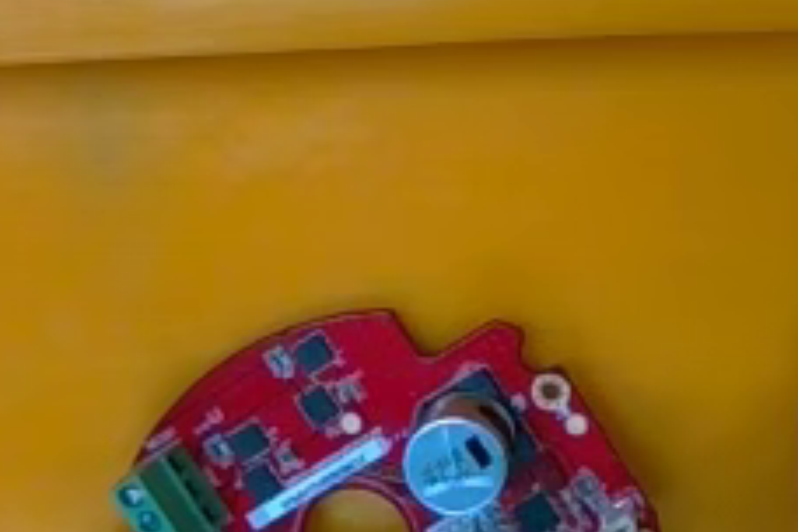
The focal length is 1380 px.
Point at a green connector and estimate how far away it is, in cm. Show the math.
Position in the image: (169, 505)
Endpoints: (133, 528), (208, 483)
Size in the image = √((208 - 133)² + (528 - 483)²) = 87 px
Real size ≈ 1.4 cm
Depth = focal length · real size / size in the image = 1380 · 1.4 / 87 = 22.2 cm
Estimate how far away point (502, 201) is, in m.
0.221
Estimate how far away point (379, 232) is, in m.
0.222
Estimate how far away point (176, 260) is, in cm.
22.4
